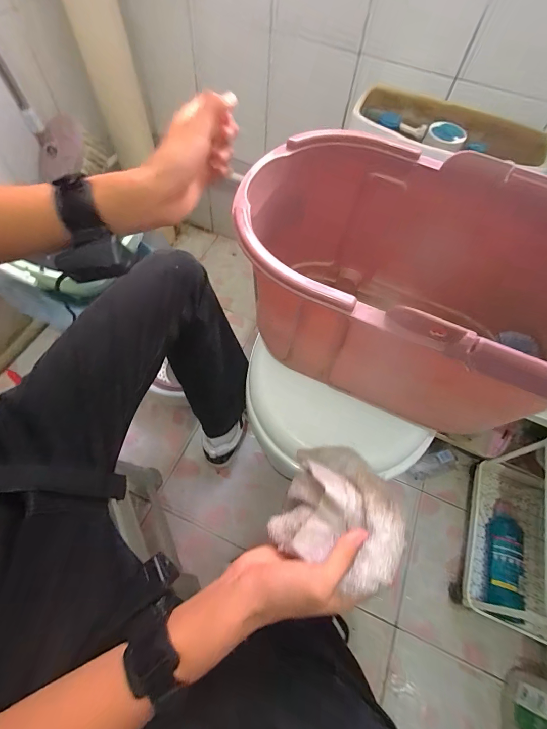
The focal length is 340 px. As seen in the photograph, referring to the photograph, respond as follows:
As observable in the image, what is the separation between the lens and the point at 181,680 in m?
0.246

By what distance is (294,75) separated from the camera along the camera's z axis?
791 mm

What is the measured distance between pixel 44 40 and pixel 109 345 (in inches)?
29.71

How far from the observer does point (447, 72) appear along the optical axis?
0.691m

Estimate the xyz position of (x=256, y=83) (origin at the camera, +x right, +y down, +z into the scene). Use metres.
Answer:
(-0.042, -0.697, 0.833)

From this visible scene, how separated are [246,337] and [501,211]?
2.460 feet

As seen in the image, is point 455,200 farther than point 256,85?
No

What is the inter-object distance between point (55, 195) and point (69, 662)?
1.346ft

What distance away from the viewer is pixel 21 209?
31.1cm

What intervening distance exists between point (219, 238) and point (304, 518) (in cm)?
111.8

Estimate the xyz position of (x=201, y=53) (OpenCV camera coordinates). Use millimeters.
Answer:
(-173, -751, 809)

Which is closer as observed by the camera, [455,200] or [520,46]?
[455,200]

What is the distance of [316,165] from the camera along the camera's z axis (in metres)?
0.459

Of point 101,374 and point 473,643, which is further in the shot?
point 473,643

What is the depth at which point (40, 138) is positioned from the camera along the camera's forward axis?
2.491 ft

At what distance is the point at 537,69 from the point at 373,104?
1.033ft

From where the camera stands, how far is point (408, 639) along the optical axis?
694 mm

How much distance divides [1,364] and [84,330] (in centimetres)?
62.9

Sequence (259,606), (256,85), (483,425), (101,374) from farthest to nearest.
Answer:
(256,85) → (101,374) → (483,425) → (259,606)

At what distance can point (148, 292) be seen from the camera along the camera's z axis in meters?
0.527

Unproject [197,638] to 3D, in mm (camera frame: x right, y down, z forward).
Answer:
(-58, 211, 258)

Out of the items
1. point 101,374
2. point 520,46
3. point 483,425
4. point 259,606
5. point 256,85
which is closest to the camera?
point 259,606

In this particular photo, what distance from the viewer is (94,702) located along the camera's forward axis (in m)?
0.254
